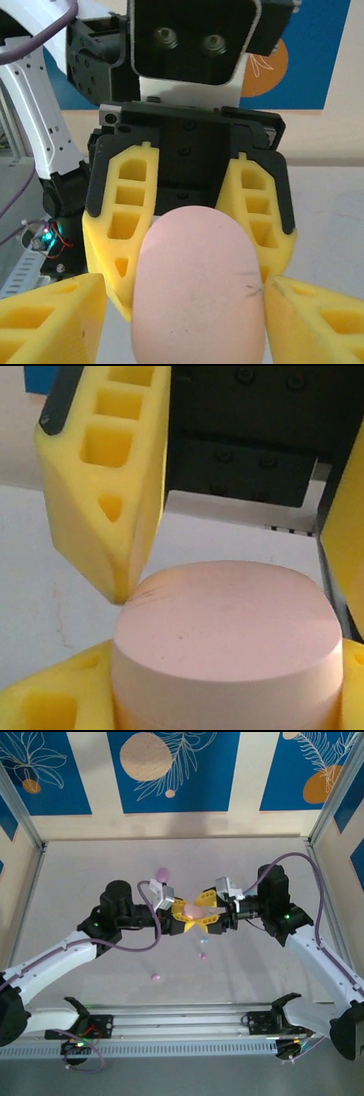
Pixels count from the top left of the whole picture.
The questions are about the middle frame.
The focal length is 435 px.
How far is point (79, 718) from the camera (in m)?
0.066
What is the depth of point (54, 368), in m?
0.649
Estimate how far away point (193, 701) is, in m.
0.063
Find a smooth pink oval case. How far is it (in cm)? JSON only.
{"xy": [222, 651], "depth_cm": 6.9}
